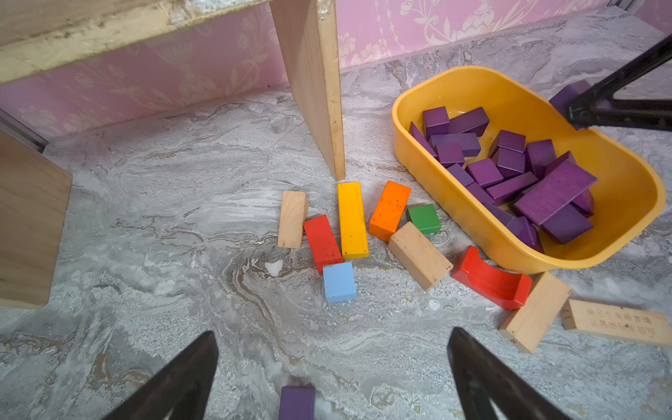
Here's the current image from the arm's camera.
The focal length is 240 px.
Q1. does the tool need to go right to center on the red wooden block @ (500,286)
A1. yes

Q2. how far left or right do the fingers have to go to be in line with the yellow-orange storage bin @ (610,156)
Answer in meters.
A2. For the yellow-orange storage bin @ (610,156): 0.285m to the right.

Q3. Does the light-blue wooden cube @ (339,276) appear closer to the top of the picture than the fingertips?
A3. Yes.

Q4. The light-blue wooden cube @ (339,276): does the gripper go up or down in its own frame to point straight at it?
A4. For pointing at the light-blue wooden cube @ (339,276), the required vertical shift in the tool frame is down.

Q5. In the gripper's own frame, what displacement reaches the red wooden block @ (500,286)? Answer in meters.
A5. Using the gripper's own axes, the move from the fingertips to the red wooden block @ (500,286) is 0.163m to the right, 0.081m down and 0.110m forward.

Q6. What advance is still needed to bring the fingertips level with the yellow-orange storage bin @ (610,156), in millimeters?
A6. Approximately 175mm.

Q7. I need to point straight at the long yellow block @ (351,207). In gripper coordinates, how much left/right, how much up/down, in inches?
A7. To center the long yellow block @ (351,207) on the tool axis, the gripper moves 0.8in to the right and 1.7in down.

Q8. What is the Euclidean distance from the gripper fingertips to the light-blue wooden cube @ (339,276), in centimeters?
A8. The gap is 13.9cm.

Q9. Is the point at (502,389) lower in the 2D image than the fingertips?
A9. Yes.

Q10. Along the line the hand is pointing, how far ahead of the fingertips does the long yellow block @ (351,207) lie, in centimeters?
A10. Approx. 19.2cm.

